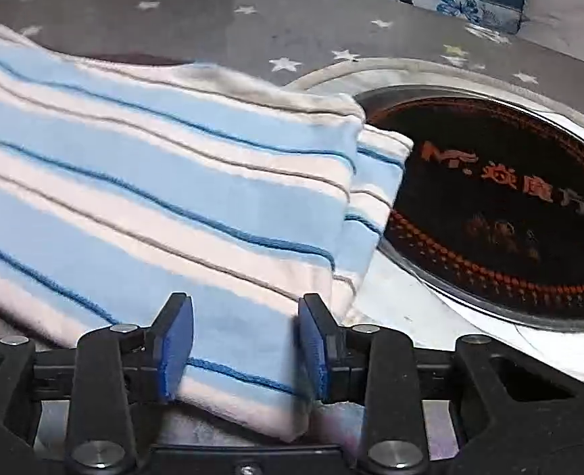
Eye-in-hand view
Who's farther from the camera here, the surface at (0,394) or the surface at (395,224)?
The surface at (395,224).

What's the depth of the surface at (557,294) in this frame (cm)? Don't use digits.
Twenty-two centimetres.

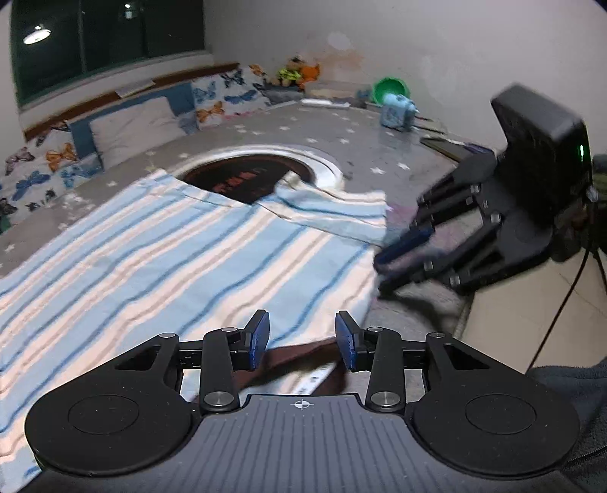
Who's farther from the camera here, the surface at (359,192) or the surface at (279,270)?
The surface at (359,192).

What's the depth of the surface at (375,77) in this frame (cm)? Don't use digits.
One hundred sixty-five centimetres.

